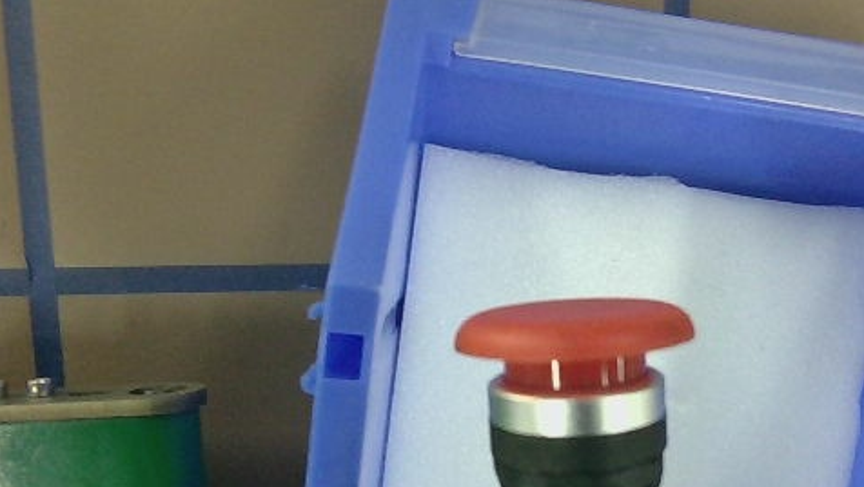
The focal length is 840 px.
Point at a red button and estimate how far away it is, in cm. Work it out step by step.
Pixel: (569, 346)
Endpoints: (456, 346), (668, 346)
Apparent size = 668 − 456 = 212 px
True size ≈ 3.4 cm
Depth = focal length × true size / apparent size = 840 × 3.4 / 212 = 13.5 cm
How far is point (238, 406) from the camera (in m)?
0.321
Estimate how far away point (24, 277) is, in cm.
30.8
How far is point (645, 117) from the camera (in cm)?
26.8
